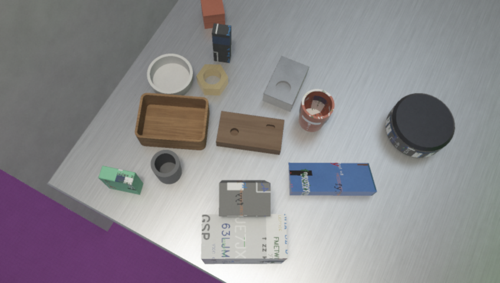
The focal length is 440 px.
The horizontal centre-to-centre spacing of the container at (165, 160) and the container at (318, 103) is 20.9 centimeters.
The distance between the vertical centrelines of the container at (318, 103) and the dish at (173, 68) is 20.7 centimeters.
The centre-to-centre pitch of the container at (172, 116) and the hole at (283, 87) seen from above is 15.7 centimeters.
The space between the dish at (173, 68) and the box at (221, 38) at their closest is 3.6 centimeters.
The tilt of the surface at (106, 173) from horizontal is 0°.
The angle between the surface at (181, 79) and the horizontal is 0°.
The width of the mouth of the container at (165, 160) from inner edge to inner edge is 2.6 centimeters.
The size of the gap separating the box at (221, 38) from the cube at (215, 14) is 4.2 centimeters.
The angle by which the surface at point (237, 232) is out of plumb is 90°.
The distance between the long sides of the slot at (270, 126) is 0.6 centimeters.
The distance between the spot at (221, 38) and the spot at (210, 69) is 5.3 centimeters.
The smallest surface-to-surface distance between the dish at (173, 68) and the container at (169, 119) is 0.7 centimeters.
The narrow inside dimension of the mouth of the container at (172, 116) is 5.8 centimeters.
